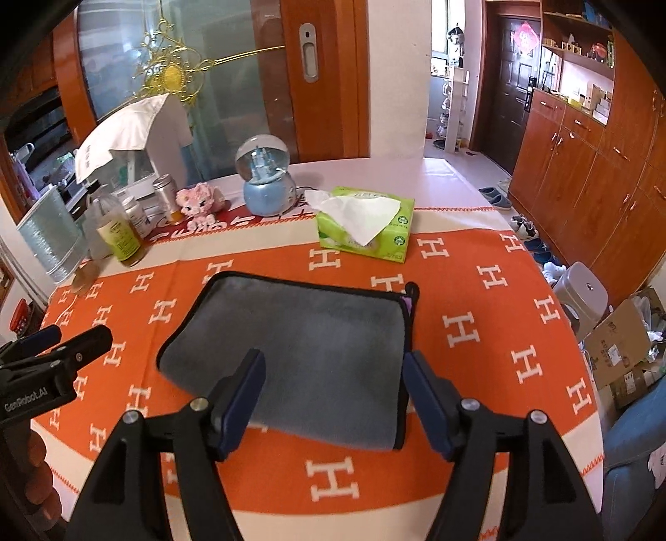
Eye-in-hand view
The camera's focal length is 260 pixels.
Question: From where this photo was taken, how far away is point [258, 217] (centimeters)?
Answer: Estimated at 46.8 centimeters.

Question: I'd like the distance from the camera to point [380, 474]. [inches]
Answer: About 7.8 inches.

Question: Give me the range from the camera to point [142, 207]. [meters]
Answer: Around 0.446 meters.

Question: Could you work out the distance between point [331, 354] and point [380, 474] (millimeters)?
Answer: Around 144 millimeters, point to point.

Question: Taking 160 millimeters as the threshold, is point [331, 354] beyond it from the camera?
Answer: Yes

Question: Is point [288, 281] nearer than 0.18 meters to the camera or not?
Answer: No

